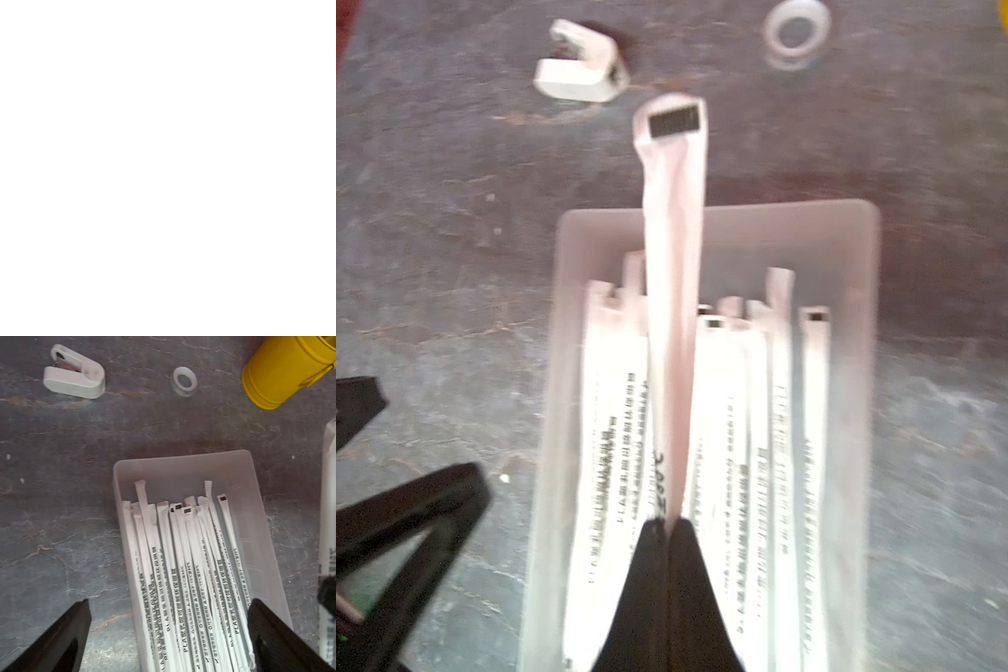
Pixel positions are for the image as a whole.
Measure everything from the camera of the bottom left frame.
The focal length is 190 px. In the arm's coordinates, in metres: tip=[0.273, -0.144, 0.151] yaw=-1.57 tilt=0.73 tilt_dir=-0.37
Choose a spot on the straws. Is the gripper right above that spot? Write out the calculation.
Straws: pixel (185, 568)
Spot straight below the gripper: (132, 572)
Gap right in the picture ≈ 0.069 m
Gap up in the picture ≈ 0.000 m
Picture right, in the arm's axes = (cos(yaw), sin(yaw)) = (cos(-1.57), sin(-1.57)) = (0.001, -1.000)
Picture up, in the arm's axes = (-sin(yaw), cos(yaw)) = (1.000, 0.001)
Move = gap right · picture right + gap up · picture up = 0.069 · (0.001, -1.000) + 0.000 · (1.000, 0.001) = (0.000, -0.069) m
New position = tip + move = (0.273, -0.144) + (0.000, -0.069) = (0.273, -0.213) m
Length of the move = √(0.000² + (-0.069)²) = 0.069 m
Lined up (within 0.02 m)? 0.069 ≥ 0.02, so no
